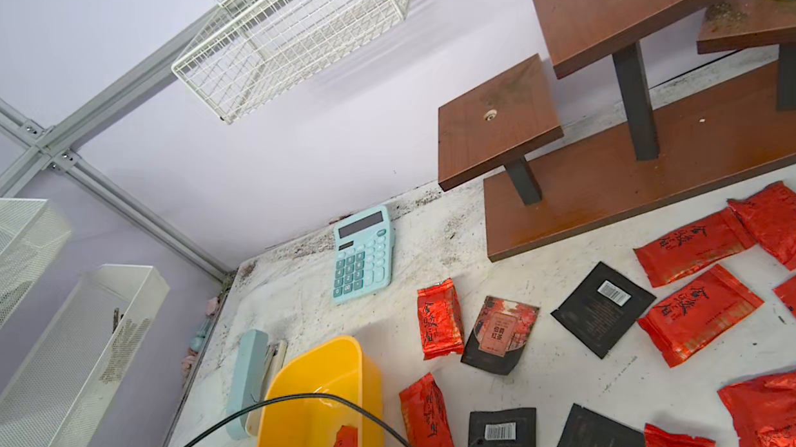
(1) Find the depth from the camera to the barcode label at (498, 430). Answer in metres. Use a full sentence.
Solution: The distance from the camera to the barcode label at (498, 430) is 0.47 metres.
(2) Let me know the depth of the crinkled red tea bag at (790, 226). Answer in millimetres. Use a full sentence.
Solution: The crinkled red tea bag at (790, 226) appears at a camera distance of 423 millimetres.
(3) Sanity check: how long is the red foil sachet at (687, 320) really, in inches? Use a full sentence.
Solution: The actual length of the red foil sachet at (687, 320) is close to 4 inches.
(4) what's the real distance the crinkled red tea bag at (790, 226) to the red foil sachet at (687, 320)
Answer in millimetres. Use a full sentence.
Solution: Going straight from the crinkled red tea bag at (790, 226) to the red foil sachet at (687, 320) covers 131 millimetres.
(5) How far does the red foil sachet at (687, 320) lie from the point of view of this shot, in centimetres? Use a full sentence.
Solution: Along the camera's viewing axis, the red foil sachet at (687, 320) is 43 centimetres out.
